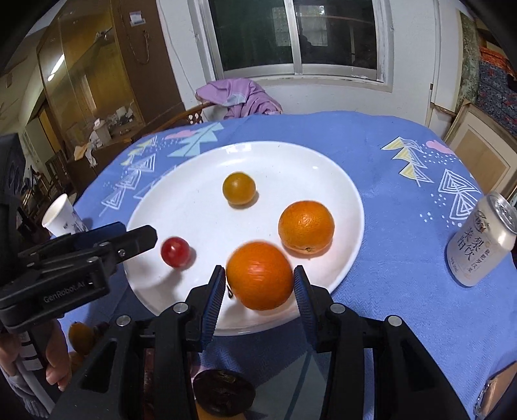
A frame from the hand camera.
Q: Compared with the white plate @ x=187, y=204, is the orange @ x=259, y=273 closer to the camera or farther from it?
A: closer
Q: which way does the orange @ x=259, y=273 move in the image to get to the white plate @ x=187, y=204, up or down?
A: up
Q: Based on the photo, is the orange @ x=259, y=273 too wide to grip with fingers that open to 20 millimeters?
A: yes
